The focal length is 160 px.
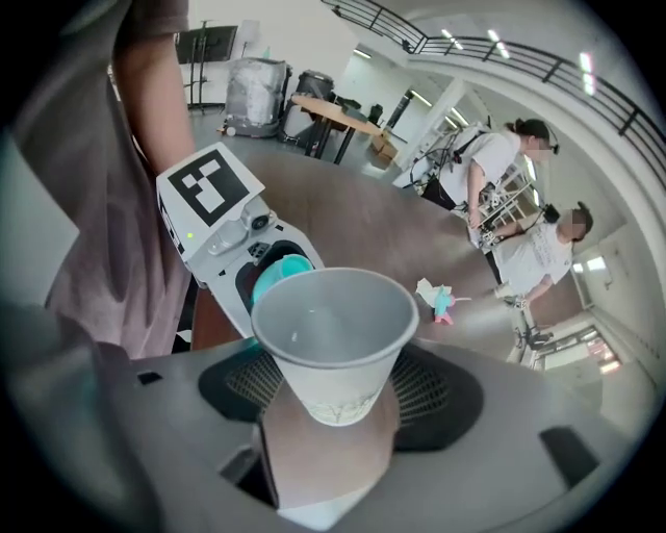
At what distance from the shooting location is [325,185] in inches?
16.38

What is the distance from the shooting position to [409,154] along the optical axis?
282.8 cm

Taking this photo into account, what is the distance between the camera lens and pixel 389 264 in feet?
1.173

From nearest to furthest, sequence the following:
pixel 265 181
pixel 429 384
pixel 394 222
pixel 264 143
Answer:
pixel 429 384
pixel 265 181
pixel 394 222
pixel 264 143

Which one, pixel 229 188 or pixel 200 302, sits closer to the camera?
pixel 229 188

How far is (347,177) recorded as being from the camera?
0.482 m

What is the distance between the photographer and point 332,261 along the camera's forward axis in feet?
0.998

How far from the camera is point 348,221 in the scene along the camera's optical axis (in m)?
0.377

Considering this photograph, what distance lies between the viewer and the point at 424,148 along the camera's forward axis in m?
2.636

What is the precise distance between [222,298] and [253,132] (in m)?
2.722

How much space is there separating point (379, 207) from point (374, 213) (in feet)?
0.152

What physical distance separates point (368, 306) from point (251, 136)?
9.203 feet

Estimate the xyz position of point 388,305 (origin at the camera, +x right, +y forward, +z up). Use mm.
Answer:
(31, 87, -27)

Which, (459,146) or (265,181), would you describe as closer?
(265,181)

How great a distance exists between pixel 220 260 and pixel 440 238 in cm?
65.8

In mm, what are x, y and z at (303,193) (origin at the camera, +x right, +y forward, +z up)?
(-80, 370, 168)

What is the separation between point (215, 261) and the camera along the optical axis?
0.398 feet
